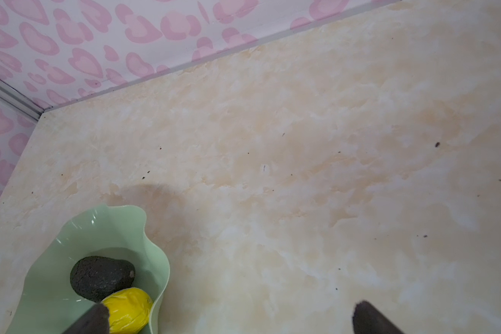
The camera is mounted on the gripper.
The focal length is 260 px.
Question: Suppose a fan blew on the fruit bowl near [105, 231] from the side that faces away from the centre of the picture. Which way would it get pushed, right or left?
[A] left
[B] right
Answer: [B]

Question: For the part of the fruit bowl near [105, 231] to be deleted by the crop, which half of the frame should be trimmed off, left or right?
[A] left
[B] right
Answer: [A]

